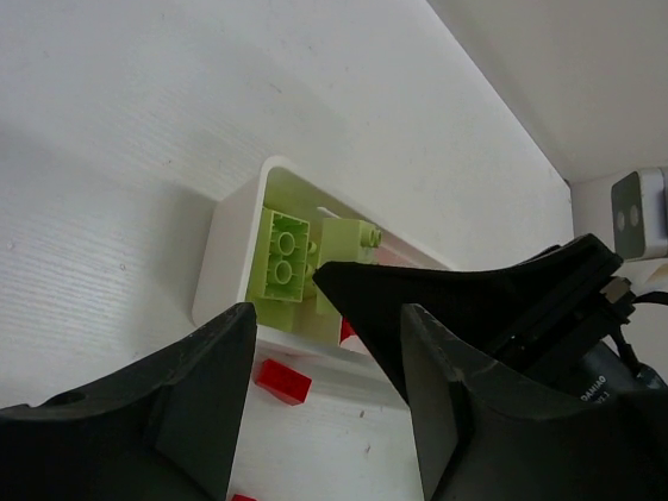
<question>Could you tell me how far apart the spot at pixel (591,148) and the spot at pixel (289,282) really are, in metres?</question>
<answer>0.771</answer>
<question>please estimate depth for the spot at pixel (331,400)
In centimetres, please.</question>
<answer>32.7</answer>
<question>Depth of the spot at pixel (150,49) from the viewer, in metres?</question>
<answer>0.277</answer>
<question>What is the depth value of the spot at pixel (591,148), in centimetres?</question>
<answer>82.2</answer>
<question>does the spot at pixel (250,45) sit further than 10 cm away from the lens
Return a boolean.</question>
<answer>true</answer>
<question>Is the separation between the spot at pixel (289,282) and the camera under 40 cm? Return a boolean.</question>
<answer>true</answer>
